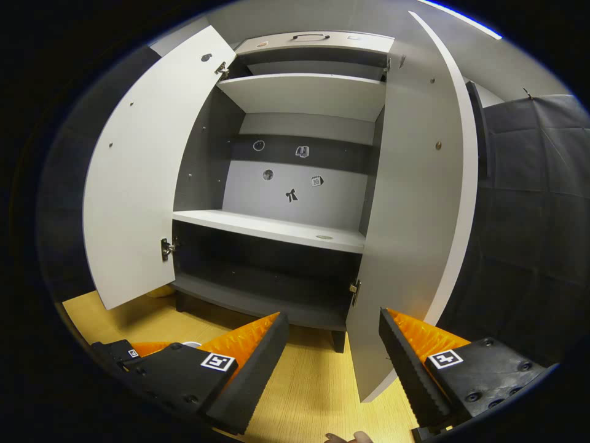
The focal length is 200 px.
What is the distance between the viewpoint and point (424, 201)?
143 mm

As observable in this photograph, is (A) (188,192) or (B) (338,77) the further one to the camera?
(A) (188,192)

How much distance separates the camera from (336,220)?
1.993 ft

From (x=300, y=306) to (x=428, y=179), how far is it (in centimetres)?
48.2

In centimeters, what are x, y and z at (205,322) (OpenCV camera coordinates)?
(-29.0, 33.8, 48.7)

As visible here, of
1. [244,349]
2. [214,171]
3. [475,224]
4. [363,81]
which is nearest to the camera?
[244,349]

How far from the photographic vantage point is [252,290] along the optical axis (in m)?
0.55

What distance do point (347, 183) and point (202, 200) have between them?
0.45 m

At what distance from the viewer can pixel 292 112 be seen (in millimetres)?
609

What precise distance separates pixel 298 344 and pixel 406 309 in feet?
1.46

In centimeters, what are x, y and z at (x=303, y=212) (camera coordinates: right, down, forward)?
(2.6, -3.2, 62.4)

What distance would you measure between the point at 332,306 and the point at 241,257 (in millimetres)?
376

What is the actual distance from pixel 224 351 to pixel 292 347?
468 millimetres

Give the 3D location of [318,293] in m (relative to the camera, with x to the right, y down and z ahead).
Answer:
(0.068, 0.254, 0.575)

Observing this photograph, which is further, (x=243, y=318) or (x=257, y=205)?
(x=257, y=205)

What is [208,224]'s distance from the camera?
406 mm

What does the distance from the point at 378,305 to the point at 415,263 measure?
106mm

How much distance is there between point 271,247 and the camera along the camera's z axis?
675 mm

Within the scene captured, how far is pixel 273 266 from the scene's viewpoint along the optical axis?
2.237 feet

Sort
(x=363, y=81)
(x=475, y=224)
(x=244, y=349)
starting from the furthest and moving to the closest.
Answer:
1. (x=475, y=224)
2. (x=363, y=81)
3. (x=244, y=349)

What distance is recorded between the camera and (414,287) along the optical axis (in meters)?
0.14

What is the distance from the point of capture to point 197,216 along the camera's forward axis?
17.36 inches

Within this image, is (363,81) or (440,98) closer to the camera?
(440,98)
